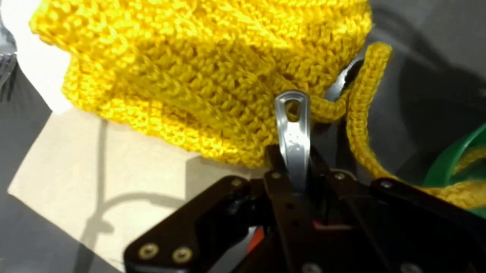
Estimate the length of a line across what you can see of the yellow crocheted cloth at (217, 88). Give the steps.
True size ≈ 21.2 cm
Endpoints: (62, 88), (375, 88)
Size in pixels = 375 - 62 = 313 px
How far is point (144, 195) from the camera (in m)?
0.20
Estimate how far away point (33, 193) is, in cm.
21.3
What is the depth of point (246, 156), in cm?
18.2
